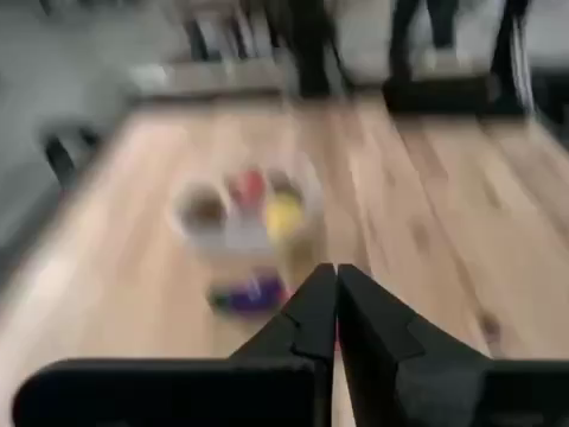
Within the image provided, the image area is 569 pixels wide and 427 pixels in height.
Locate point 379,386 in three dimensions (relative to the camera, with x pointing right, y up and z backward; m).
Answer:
(0.017, -0.031, -0.067)

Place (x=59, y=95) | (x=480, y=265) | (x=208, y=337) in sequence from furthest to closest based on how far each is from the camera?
(x=59, y=95), (x=480, y=265), (x=208, y=337)

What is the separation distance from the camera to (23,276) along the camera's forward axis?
427 millimetres

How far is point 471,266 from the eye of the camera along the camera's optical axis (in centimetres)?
38.3

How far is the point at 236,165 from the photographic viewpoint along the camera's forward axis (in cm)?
57.3

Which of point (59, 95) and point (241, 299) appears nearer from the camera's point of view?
point (241, 299)

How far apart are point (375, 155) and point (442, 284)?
0.252 meters

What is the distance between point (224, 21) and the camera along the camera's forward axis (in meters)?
1.615

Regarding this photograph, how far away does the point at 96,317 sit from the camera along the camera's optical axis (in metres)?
0.376

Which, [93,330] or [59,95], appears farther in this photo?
[59,95]

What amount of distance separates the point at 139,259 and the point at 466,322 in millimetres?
343

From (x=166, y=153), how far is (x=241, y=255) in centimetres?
27.4

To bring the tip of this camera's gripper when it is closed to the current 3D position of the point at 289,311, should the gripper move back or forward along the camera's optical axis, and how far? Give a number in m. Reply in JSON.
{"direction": "back", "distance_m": 0.034}

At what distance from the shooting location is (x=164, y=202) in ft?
1.691

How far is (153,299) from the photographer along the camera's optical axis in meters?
0.387

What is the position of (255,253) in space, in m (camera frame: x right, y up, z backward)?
(-0.031, -0.044, -0.426)

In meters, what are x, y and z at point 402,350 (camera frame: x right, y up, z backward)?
(0.019, -0.022, -0.060)

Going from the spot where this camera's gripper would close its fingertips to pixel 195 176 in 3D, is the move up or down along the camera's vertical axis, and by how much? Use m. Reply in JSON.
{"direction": "up", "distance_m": 0.073}

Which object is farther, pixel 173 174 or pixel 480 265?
pixel 173 174

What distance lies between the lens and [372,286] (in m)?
0.088

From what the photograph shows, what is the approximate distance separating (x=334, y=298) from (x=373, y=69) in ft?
2.382

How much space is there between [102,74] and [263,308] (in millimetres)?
3412

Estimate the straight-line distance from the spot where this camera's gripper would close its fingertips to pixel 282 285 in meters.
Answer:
0.276

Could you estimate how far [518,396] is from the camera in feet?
0.114

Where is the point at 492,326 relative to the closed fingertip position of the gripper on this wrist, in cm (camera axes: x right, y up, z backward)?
(16.8, -8.1, -21.9)

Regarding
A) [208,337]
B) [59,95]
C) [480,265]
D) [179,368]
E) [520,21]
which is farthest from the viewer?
[59,95]

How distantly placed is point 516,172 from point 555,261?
0.562 feet
